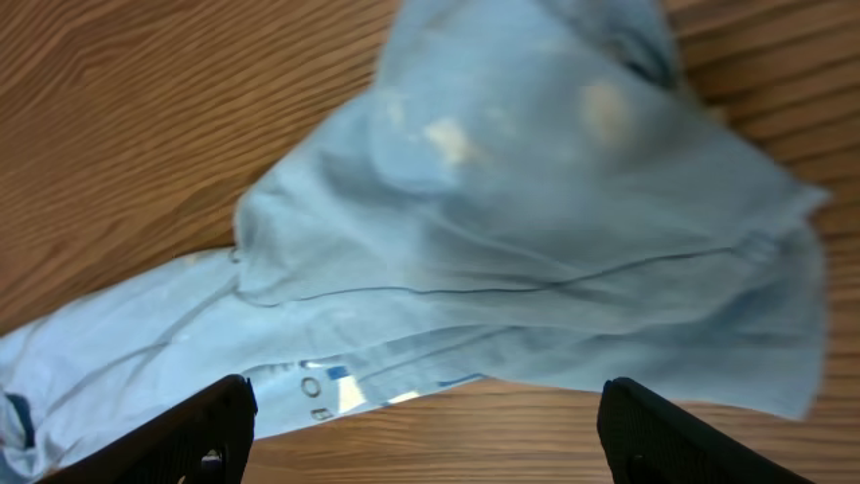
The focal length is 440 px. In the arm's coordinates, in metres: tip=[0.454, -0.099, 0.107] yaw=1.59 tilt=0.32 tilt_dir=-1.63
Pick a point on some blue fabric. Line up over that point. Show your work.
Blue fabric: pixel (518, 227)
Going straight down, the gripper lands at: (495, 249)
Gap right in the picture ≈ 0.008 m
Gap up in the picture ≈ 0.010 m
Picture right, in the arm's axes = (cos(yaw), sin(yaw)) = (cos(1.59), sin(1.59)) = (-0.019, 1.000)
Picture up, in the arm's axes = (-sin(yaw), cos(yaw)) = (-1.000, -0.019)
Move = gap right * picture right + gap up * picture up = 0.008 * (-0.019, 1.000) + 0.010 * (-1.000, -0.019) = (-0.010, 0.008) m
New position = tip + move = (0.454, -0.099) + (-0.010, 0.008) = (0.444, -0.091) m
Distance to move = sqrt((-0.010)^2 + 0.008^2) = 0.013 m
Already lined up (within 0.02 m)? 0.013 < 0.02, so yes
